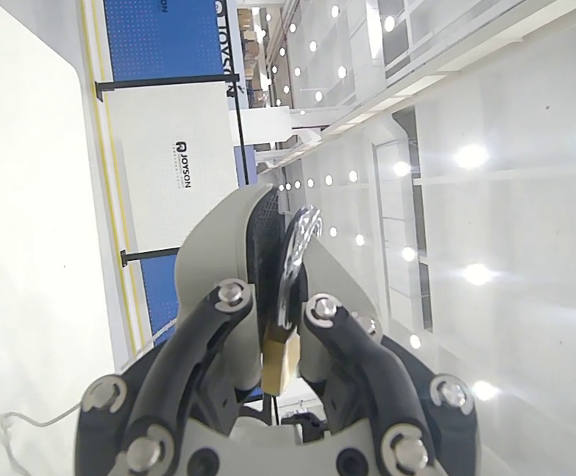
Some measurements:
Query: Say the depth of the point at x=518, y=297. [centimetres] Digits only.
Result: 574.4
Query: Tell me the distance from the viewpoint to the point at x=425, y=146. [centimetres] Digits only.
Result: 689.9
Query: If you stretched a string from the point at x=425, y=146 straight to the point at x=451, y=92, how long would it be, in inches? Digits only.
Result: 44.0
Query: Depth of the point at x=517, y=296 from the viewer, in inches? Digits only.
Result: 227.0
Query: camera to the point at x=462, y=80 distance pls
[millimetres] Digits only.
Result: 5844
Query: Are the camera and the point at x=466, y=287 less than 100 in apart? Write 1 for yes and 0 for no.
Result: 0
